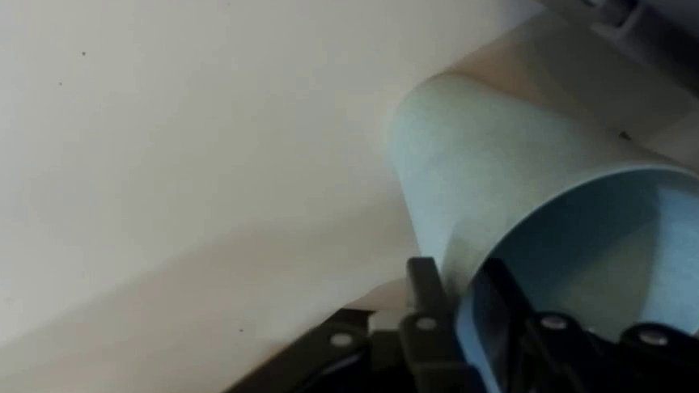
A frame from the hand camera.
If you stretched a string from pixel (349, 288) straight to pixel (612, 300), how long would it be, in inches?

5.6

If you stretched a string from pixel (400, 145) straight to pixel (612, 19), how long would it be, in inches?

4.5

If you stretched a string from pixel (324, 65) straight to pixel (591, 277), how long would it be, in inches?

5.3

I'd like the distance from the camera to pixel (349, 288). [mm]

314

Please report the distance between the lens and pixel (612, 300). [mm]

209

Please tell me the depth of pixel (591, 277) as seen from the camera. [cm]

21.7

